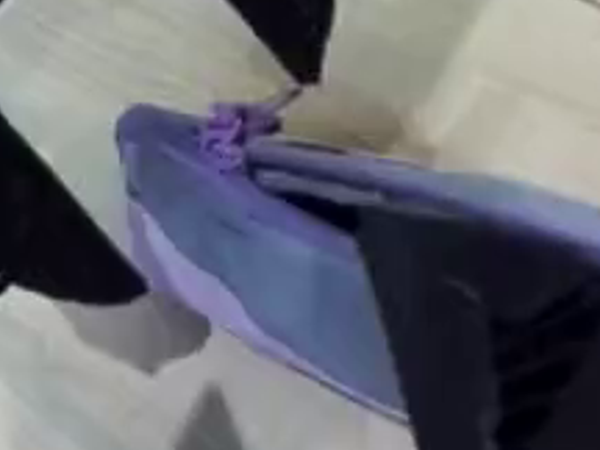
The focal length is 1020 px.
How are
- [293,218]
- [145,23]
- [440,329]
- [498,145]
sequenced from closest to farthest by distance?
[440,329] < [293,218] < [498,145] < [145,23]

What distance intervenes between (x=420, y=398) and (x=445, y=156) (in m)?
0.258

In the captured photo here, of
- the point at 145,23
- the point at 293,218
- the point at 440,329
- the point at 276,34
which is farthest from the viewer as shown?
the point at 145,23

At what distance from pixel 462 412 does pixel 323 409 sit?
23.9cm

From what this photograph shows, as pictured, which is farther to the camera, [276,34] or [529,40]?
[529,40]

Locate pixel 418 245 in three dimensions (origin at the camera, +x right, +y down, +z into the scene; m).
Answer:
(0.018, 0.003, 0.170)

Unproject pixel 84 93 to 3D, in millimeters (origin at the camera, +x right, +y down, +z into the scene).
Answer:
(-92, -57, 429)

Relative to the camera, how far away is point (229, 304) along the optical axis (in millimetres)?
349

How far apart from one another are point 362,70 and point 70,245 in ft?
0.511

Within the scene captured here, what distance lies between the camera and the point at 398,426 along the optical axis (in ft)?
1.215

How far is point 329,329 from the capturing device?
0.309m

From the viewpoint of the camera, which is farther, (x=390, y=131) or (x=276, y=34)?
(x=390, y=131)

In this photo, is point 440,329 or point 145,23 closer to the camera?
point 440,329

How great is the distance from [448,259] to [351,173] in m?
0.124

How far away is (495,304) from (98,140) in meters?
0.290

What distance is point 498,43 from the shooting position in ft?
1.326

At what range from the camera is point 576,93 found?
394 mm

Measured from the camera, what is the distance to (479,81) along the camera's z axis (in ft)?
1.315

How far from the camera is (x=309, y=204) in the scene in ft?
0.982

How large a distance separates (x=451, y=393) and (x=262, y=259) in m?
0.166

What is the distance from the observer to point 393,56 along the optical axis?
1.344 feet

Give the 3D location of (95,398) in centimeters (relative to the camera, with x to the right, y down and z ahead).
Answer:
(-7.9, 6.7, 39.0)

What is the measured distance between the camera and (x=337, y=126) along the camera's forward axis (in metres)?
0.405
